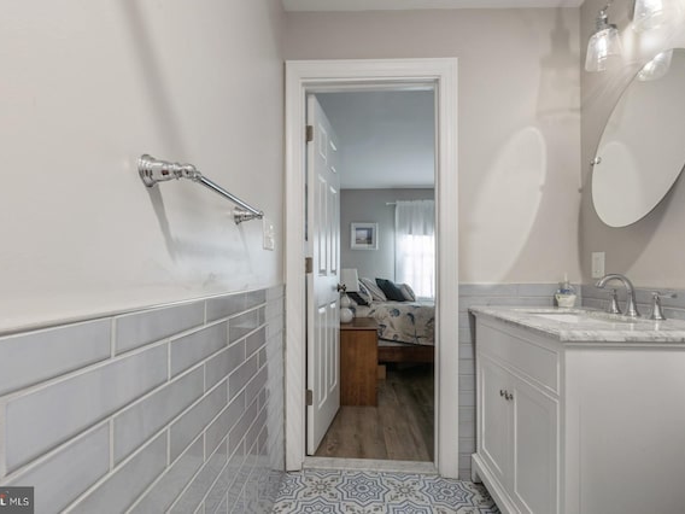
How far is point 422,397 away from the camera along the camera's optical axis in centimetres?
315

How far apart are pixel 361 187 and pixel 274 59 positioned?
469cm

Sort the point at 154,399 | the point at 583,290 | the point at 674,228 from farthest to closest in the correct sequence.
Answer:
1. the point at 583,290
2. the point at 674,228
3. the point at 154,399

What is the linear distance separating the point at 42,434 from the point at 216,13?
106cm

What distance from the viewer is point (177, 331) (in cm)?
77

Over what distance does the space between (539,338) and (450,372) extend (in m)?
0.75

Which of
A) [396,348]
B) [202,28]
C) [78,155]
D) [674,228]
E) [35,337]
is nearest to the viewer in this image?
[35,337]

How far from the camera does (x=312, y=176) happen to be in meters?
2.11

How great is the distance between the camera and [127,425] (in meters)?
0.61

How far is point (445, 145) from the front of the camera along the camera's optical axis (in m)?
1.97

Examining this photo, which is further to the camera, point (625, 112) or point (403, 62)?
point (403, 62)

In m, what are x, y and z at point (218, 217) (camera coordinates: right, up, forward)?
(-0.34, 0.11, 1.03)

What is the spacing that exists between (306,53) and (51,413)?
6.58ft

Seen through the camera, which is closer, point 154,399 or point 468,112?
point 154,399

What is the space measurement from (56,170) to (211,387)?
2.08 feet

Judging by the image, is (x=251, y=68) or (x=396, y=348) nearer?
(x=251, y=68)

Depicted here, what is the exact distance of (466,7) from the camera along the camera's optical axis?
2.00 meters

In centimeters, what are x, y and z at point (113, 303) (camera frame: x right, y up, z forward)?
(-35, -7, 59)

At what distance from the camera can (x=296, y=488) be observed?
184 cm

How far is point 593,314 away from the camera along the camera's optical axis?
1.66 metres

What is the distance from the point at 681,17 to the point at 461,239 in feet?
3.73

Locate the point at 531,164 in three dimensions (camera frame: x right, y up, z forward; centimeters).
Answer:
(97, 47, 197)

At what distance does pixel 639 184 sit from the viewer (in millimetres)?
1539
